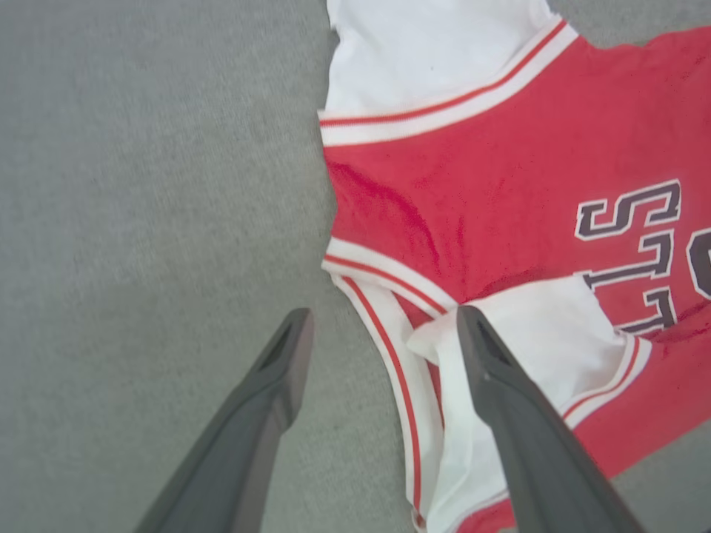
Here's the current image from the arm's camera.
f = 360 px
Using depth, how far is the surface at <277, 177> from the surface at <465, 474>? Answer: around 8.1 inches
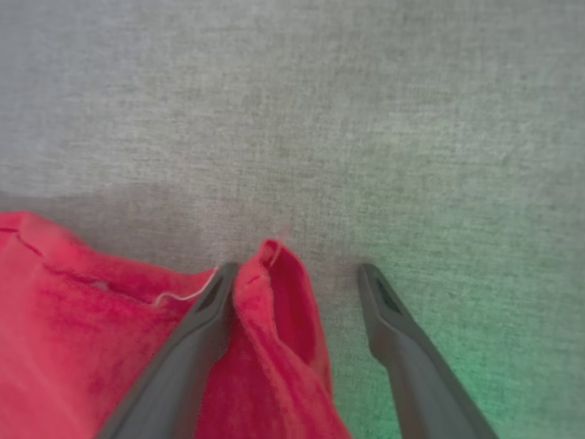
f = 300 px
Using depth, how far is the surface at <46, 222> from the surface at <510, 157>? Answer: around 6.1 inches
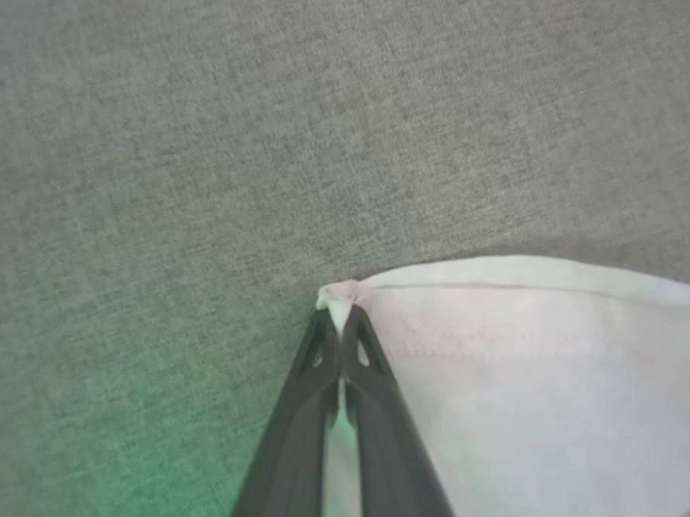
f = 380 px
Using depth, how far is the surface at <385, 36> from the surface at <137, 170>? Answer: around 3.0 inches
